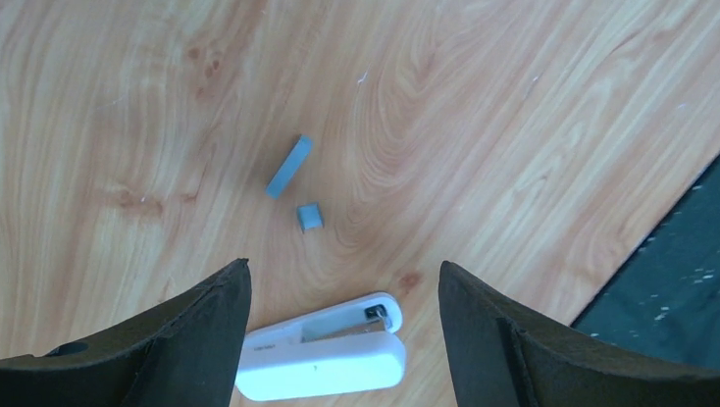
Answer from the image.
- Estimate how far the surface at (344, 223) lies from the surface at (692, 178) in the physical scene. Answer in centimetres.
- 20.3 centimetres
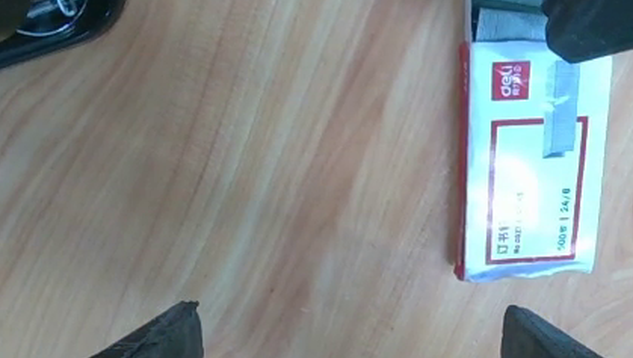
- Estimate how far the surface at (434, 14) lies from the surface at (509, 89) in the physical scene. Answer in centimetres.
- 2.9 centimetres
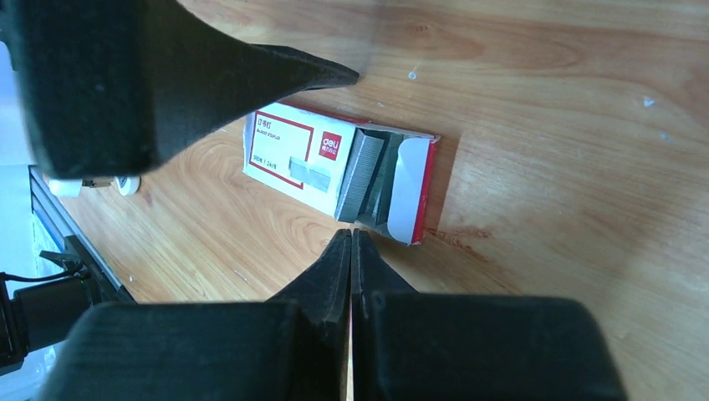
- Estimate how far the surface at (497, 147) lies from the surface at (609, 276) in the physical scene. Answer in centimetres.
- 4.8 centimetres
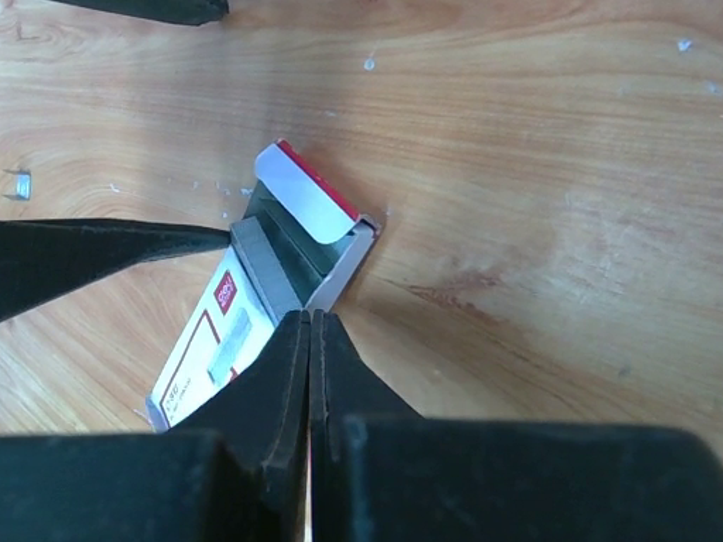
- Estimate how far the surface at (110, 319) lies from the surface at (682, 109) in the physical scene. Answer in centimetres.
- 20.5 centimetres
